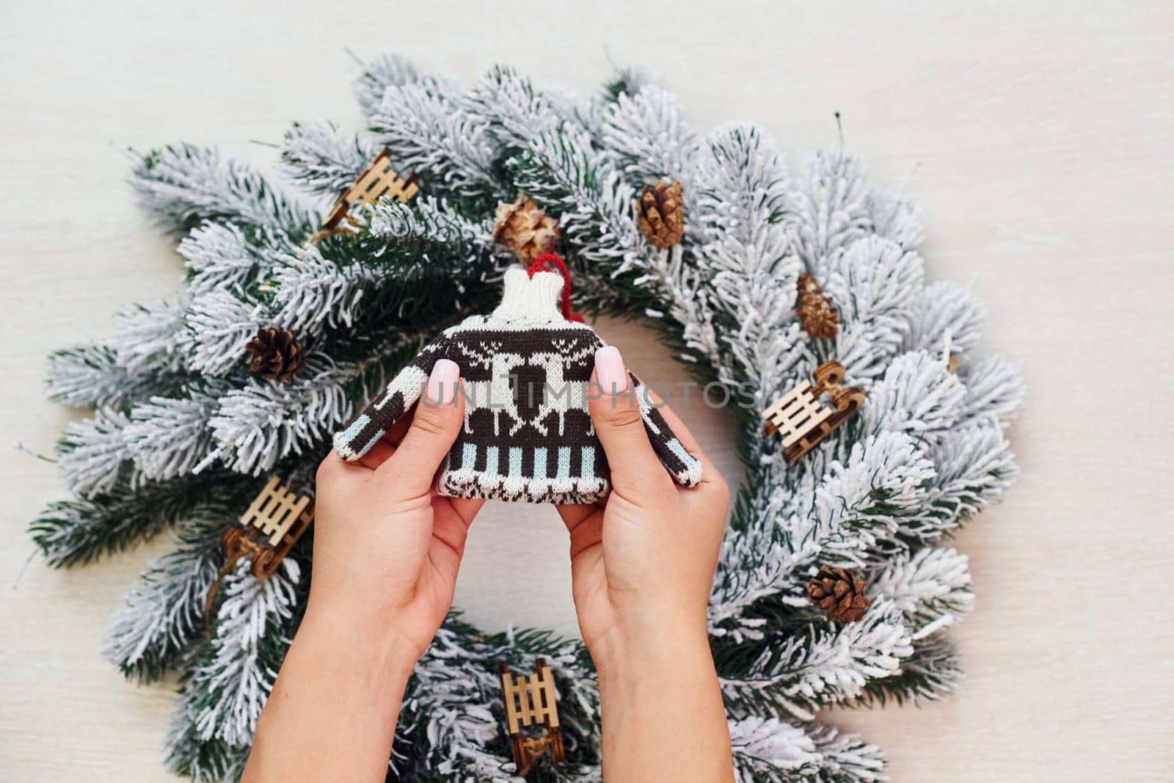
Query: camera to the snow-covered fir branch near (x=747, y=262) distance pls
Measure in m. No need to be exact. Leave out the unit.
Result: 0.44
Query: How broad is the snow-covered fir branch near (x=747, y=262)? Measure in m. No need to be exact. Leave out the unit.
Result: 0.05
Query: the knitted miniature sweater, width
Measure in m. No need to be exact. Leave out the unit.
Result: 0.14
